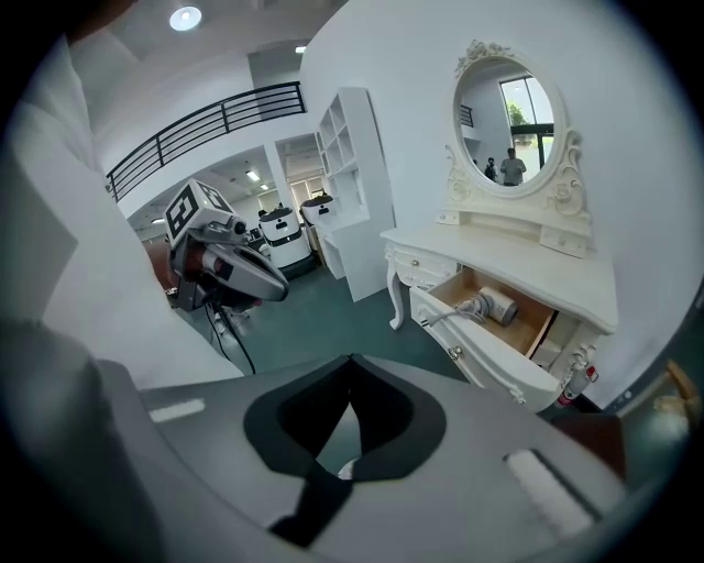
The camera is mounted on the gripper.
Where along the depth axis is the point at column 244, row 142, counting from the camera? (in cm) The range from the camera to the point at column 244, row 142 is 229.2 centimeters.
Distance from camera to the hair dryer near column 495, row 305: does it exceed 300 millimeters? Yes
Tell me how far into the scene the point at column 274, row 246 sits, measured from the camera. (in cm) The point at column 274, row 246 has a depth from the camera of 239.0 centimeters.
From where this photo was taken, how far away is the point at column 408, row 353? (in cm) The point at column 408, row 353 appears at a camera distance of 106.5 centimeters.
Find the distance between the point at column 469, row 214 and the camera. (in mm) Relative to the camera, the point at column 469, row 214 sits at a depth of 731 millimeters.
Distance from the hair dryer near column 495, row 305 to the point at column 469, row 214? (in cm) Measured point to point, the point at column 469, row 214 and the hair dryer near column 495, row 305 are 58.2 centimeters apart.
